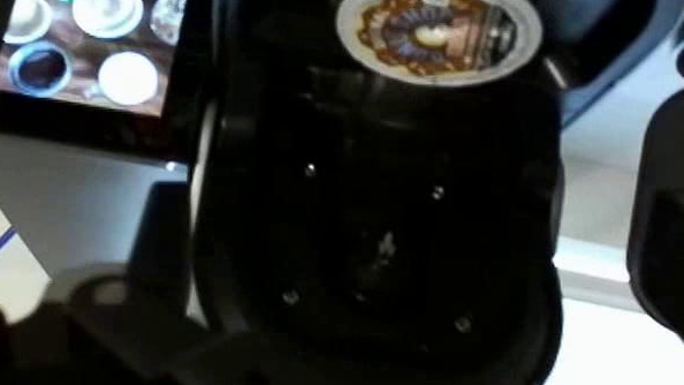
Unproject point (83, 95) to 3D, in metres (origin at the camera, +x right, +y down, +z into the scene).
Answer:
(-0.084, -0.031, 0.265)

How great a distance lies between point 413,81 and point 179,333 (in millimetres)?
149

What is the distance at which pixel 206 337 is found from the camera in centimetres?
10.0

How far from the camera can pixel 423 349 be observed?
0.812 feet

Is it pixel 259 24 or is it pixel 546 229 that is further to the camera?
pixel 546 229

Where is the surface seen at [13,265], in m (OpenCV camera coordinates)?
(-0.340, 0.076, 0.852)

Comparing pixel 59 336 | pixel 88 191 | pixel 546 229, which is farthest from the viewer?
pixel 88 191

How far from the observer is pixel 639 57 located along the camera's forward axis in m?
0.237

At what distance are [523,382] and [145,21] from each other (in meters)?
0.163

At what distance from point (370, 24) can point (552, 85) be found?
0.236 ft

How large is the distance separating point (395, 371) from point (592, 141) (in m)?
0.798

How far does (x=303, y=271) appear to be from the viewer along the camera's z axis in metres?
0.256

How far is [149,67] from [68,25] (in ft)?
0.102

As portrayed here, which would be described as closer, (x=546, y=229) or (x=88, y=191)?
(x=546, y=229)

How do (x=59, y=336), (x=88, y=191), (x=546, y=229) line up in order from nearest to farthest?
(x=59, y=336) < (x=546, y=229) < (x=88, y=191)

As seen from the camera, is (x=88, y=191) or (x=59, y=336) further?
(x=88, y=191)

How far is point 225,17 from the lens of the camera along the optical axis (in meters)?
0.238

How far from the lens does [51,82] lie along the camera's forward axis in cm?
26.4

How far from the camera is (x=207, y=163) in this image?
266mm

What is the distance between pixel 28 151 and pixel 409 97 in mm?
124

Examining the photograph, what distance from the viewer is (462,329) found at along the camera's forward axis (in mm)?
252

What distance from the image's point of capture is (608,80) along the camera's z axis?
0.828ft

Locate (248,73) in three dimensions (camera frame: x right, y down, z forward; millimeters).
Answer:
(-30, -38, 263)
